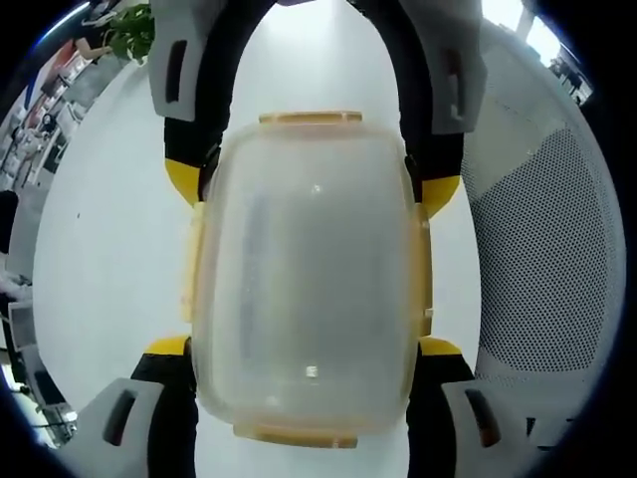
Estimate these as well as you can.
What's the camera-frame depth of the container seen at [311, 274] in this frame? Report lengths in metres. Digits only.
0.144
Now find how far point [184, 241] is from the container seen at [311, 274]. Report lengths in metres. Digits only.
0.126
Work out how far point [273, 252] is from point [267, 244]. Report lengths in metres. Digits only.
0.007
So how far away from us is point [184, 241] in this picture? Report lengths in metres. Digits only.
0.174
